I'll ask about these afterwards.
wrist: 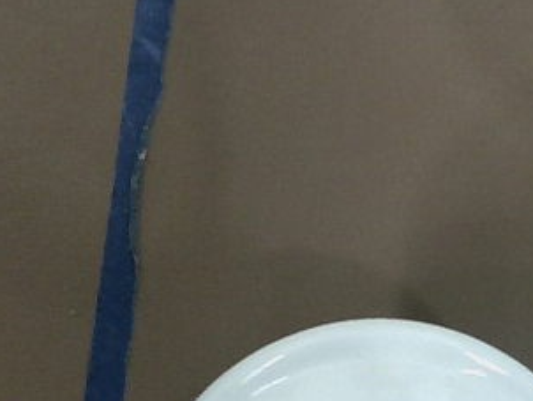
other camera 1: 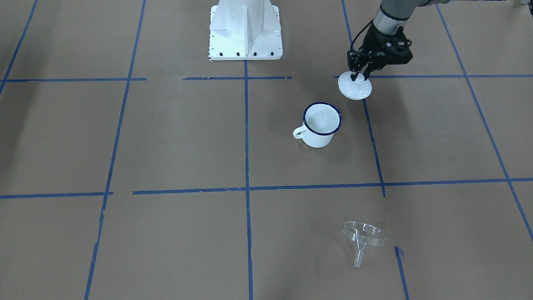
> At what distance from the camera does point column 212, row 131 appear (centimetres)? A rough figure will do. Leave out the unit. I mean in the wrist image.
21
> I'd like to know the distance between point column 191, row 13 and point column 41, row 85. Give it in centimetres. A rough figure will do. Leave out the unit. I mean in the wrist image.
4
